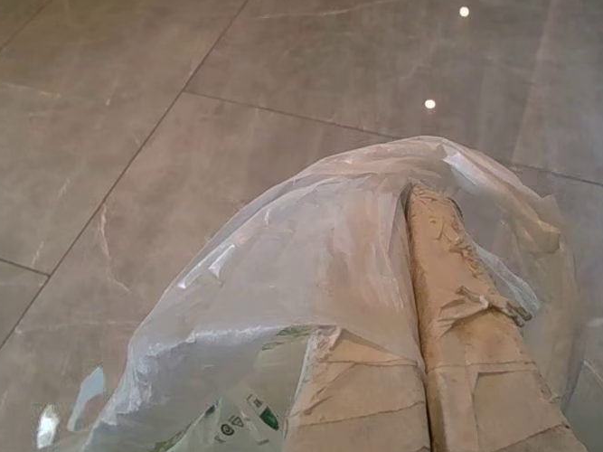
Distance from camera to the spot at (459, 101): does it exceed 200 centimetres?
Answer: no
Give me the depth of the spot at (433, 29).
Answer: 112.5 centimetres
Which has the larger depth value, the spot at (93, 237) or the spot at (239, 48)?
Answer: the spot at (239, 48)
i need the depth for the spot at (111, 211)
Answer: 93.3 centimetres
